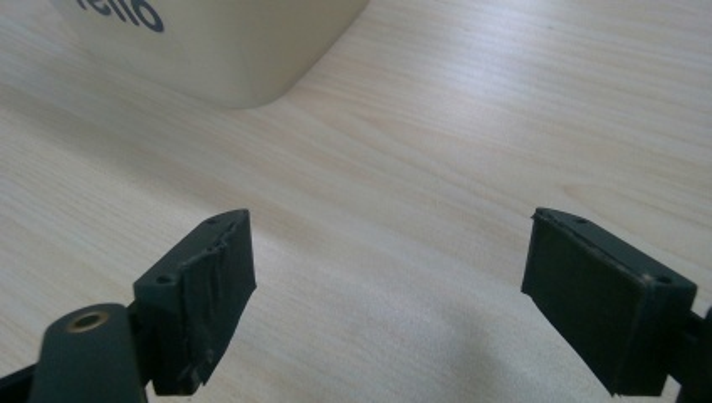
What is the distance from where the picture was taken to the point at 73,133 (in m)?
0.18

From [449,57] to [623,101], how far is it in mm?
91

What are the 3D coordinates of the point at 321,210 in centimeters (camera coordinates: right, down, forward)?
(-1.4, 0.3, 15.2)

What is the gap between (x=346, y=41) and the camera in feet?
0.70

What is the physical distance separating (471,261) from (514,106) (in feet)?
0.29

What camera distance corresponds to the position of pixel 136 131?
0.18 meters

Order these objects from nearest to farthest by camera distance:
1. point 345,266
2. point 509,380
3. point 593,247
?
point 593,247, point 509,380, point 345,266

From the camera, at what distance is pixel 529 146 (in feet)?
0.55

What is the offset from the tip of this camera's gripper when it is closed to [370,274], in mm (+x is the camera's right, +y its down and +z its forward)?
(-3, 19, 25)

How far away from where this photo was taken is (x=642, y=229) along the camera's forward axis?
14.5 cm

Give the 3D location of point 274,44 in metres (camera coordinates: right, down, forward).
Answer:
(-0.037, -0.073, 0.167)

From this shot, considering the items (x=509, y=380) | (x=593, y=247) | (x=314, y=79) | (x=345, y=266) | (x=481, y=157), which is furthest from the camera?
(x=314, y=79)

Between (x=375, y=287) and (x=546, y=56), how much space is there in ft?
0.55

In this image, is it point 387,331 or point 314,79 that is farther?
point 314,79

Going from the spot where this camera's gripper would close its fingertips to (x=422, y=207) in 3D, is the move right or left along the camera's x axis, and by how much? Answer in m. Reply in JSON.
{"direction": "right", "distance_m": 0.019}

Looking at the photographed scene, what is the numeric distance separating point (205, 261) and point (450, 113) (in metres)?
0.14

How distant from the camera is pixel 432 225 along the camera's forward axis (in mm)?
148

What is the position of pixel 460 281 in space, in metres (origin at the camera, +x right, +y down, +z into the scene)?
(0.039, 0.029, 0.135)

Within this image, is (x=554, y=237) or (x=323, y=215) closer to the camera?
(x=554, y=237)

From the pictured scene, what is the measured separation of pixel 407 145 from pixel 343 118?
3.5cm

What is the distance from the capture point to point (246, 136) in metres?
0.17

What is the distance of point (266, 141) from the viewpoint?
0.17 m

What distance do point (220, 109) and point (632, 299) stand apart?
18.0 cm

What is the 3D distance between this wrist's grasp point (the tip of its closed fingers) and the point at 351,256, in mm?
33

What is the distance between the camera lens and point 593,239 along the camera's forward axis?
0.07 metres

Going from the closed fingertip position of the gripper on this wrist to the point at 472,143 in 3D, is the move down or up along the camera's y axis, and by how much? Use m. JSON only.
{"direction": "up", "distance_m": 0.036}

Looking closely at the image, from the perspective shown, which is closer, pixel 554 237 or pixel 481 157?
pixel 554 237
